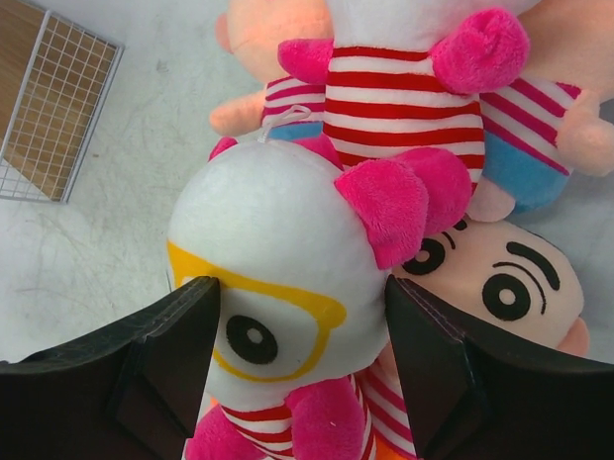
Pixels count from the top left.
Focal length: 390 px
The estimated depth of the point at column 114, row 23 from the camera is 433 millimeters.
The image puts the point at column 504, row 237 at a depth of 194 millimeters.
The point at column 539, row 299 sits 178 millimeters from the camera.
